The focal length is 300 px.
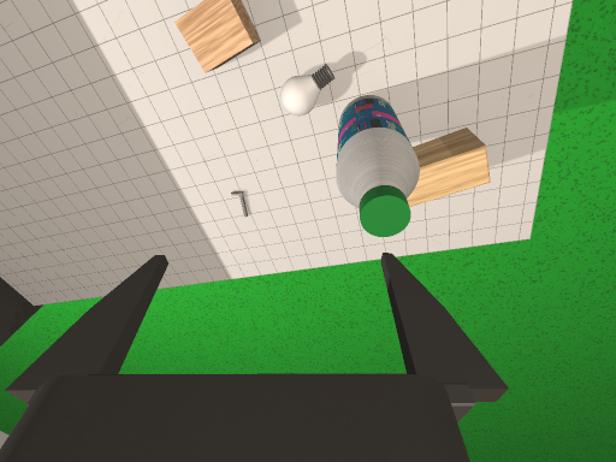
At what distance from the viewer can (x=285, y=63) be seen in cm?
30.3

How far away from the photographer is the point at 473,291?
1420mm

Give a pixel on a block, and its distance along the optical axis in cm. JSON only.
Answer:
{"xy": [450, 166], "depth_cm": 29.0}

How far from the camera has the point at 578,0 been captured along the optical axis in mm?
781

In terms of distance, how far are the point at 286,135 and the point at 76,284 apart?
0.50 metres

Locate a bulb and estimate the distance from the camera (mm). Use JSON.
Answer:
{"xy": [304, 90], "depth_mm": 285}

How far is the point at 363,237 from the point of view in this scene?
0.42m

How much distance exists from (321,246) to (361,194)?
0.808 ft

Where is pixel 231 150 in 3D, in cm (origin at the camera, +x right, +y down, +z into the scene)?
(-9.4, -9.8, 36.5)

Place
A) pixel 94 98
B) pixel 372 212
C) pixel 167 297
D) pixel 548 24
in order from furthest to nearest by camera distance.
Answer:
1. pixel 167 297
2. pixel 94 98
3. pixel 548 24
4. pixel 372 212

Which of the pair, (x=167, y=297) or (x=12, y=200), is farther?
(x=167, y=297)

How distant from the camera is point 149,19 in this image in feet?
0.96

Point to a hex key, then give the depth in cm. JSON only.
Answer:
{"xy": [242, 201], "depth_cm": 40.0}

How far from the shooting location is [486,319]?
4.993 ft

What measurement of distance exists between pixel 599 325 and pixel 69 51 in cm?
214.6

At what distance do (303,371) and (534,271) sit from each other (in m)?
1.45

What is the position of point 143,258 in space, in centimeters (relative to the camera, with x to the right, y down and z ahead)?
(-27.0, 4.5, 49.0)

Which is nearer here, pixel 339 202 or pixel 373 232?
pixel 373 232

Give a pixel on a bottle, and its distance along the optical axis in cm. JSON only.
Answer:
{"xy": [375, 165], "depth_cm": 19.6}

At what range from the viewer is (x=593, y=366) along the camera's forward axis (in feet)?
5.43

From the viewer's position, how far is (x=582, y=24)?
0.81m
